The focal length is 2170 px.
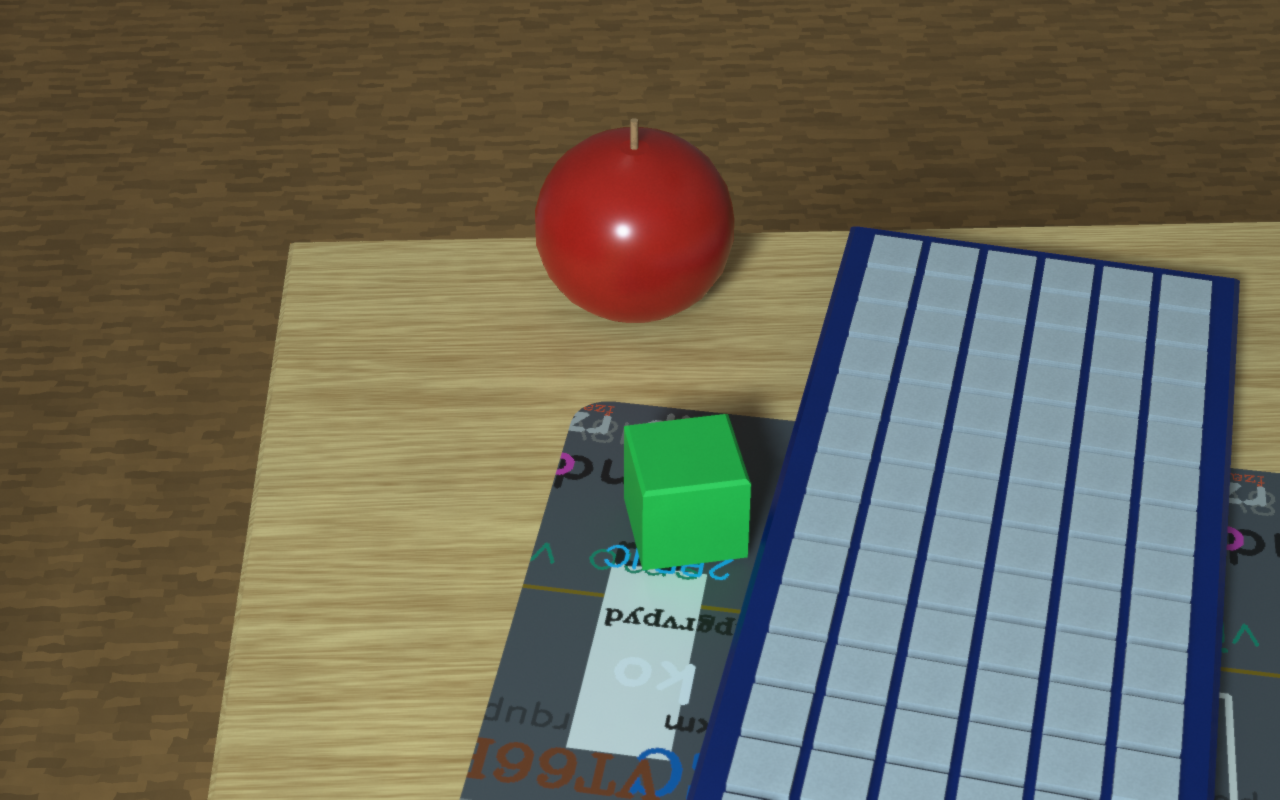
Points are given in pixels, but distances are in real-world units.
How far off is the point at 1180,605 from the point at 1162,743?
0.052 meters

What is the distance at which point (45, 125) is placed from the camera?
2.341 metres

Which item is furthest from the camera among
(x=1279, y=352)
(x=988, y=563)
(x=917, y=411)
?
(x=1279, y=352)

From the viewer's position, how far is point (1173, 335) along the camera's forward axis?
2.257 ft

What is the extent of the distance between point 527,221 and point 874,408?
1.565 meters

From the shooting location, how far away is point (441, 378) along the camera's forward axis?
69.9cm

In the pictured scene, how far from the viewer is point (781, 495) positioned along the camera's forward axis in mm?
635

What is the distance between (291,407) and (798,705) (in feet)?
0.684

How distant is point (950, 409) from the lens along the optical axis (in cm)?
66.5

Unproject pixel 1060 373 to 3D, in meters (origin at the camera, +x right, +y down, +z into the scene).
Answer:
(0.130, -0.008, 0.673)

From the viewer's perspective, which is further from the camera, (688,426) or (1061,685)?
(688,426)

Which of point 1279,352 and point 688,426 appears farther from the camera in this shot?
point 1279,352

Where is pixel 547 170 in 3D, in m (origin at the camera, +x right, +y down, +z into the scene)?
(-0.097, -0.240, 2.275)

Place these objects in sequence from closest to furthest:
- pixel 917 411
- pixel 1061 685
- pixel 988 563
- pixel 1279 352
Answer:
1. pixel 1061 685
2. pixel 988 563
3. pixel 917 411
4. pixel 1279 352

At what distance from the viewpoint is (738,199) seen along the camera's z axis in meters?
2.234

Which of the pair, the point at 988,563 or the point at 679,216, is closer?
the point at 988,563

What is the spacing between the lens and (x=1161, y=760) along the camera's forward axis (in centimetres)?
55.4

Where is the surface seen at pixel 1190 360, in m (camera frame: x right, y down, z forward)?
(0.172, -0.012, 0.678)

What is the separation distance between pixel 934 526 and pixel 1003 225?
1617 millimetres

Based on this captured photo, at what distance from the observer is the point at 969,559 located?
61.0 cm

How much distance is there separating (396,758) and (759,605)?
0.353 feet

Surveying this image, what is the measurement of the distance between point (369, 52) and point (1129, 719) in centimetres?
199.9

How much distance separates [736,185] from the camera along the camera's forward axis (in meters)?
2.253
